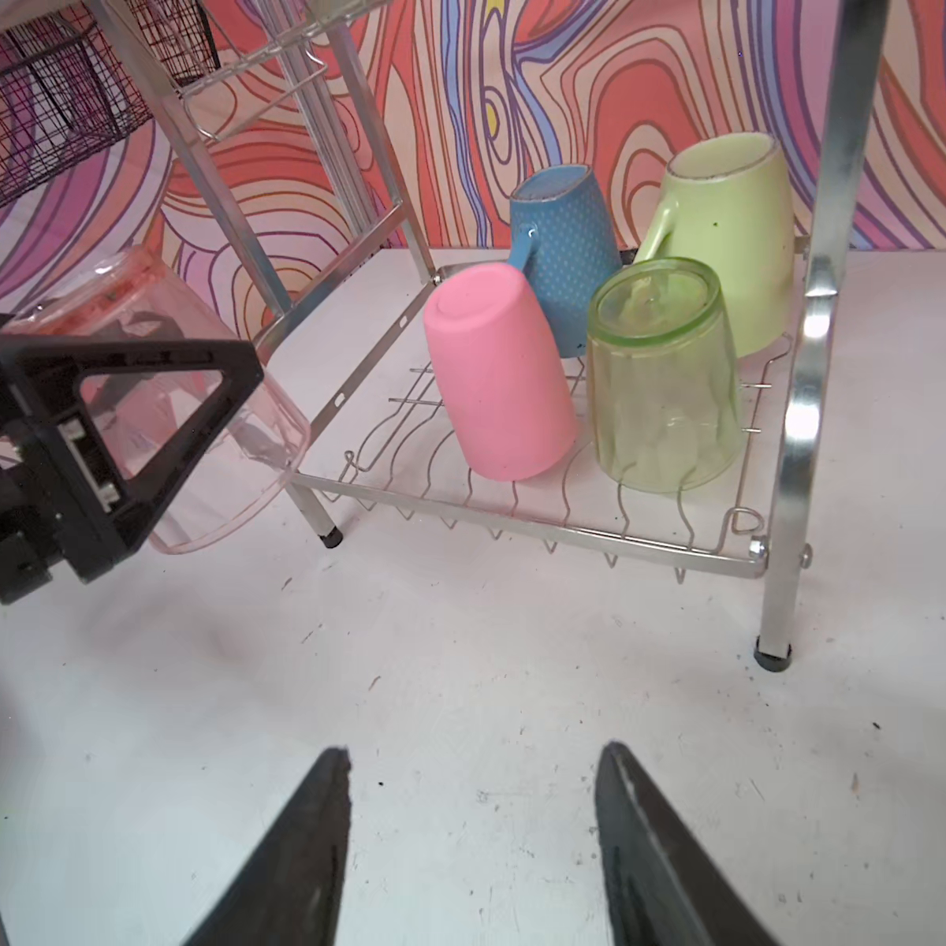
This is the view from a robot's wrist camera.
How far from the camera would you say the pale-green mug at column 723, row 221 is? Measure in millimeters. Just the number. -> 288
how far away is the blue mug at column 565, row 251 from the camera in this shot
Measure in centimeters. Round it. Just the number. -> 34
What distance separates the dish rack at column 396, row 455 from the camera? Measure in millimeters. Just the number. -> 472
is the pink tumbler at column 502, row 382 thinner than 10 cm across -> yes
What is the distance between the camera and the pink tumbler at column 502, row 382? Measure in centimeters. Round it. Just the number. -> 29
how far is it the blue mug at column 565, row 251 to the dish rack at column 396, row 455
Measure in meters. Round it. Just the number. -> 0.22
